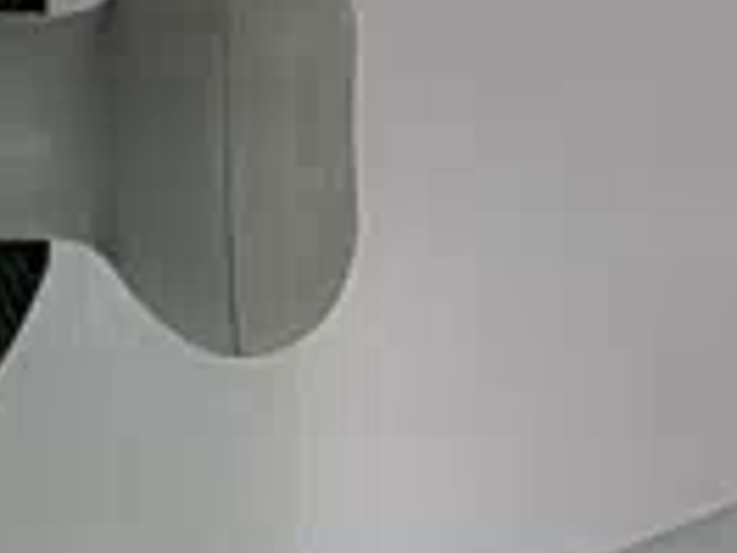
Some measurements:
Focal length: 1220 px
line length the surface at (555, 421) to the surface at (510, 477)	23 millimeters
the surface at (589, 505) ↔ the surface at (633, 69) distance	139 millimeters
the surface at (589, 505) depth value	385 millimeters
camera range to the surface at (499, 64)	353 millimeters
the surface at (499, 483) distance to camera	362 millimeters
